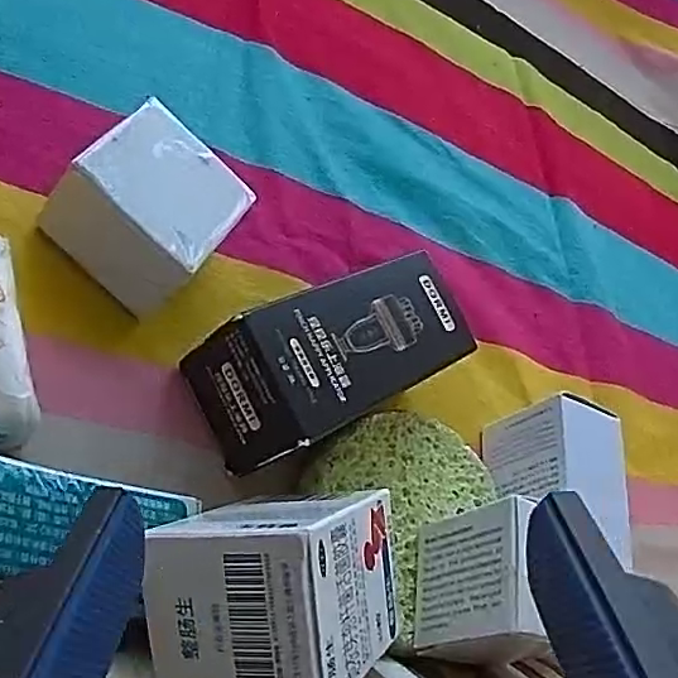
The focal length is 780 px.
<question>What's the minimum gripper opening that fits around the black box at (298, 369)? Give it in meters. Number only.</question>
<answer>0.038</answer>
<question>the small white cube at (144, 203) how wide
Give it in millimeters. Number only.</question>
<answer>44</answer>
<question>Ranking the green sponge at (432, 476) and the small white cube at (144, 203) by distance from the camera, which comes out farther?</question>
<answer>green sponge</answer>
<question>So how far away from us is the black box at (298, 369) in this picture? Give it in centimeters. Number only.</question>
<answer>20.5</answer>
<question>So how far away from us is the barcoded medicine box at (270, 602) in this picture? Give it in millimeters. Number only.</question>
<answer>143</answer>
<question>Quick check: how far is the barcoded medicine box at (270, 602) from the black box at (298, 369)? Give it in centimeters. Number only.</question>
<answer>7.4</answer>
